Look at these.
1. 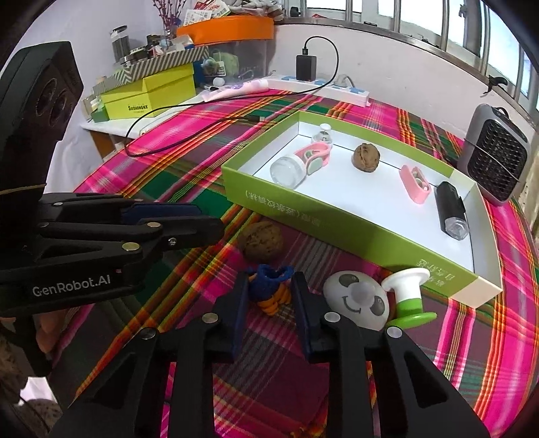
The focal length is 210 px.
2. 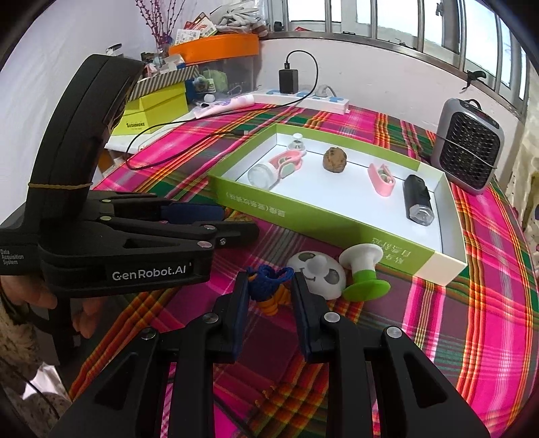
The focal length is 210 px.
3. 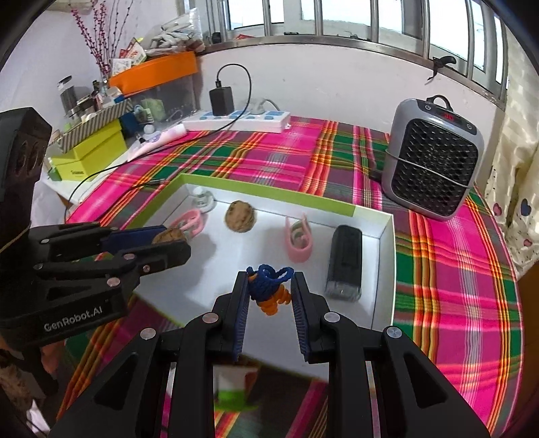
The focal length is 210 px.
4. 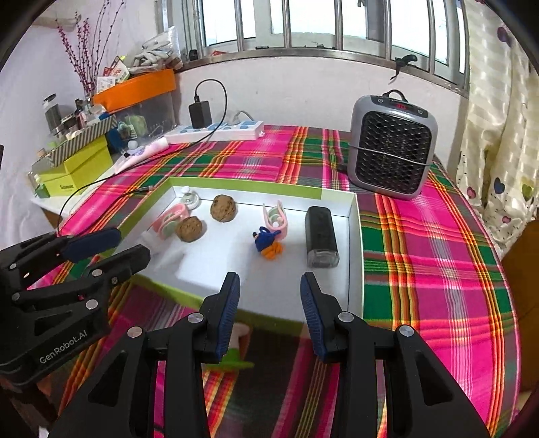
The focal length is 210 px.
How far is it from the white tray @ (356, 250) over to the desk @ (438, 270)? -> 111mm.
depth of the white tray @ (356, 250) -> 166mm.
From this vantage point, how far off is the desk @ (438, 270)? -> 164mm.
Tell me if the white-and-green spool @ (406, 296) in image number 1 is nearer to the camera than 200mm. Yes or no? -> Yes.
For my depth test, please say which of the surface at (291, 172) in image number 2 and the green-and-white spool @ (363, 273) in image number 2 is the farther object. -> The surface at (291, 172) in image number 2.
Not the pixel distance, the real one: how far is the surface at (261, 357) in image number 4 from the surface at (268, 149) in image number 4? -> 350mm.
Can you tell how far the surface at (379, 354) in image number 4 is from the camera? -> 63mm.
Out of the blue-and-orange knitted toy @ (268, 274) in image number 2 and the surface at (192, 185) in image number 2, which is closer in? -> The blue-and-orange knitted toy @ (268, 274) in image number 2.
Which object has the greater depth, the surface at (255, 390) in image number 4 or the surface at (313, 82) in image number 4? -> The surface at (313, 82) in image number 4.
